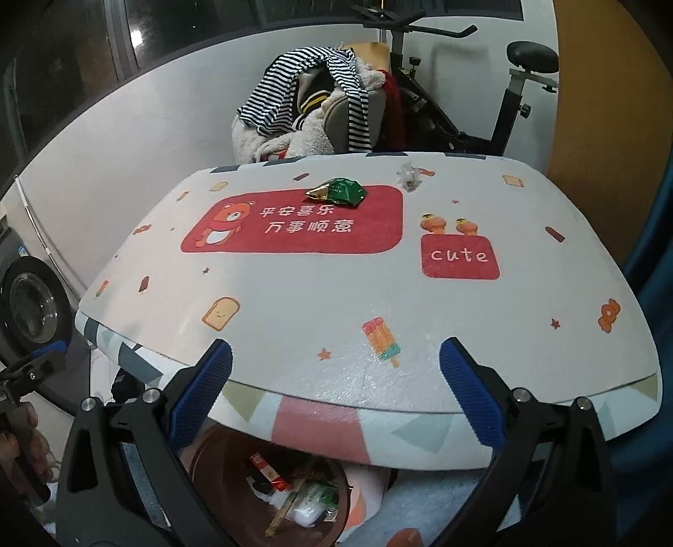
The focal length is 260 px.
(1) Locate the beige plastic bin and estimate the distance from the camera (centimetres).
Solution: Beige plastic bin not found
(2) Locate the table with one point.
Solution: (320, 295)
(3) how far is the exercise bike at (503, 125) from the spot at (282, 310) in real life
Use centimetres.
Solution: 95.4
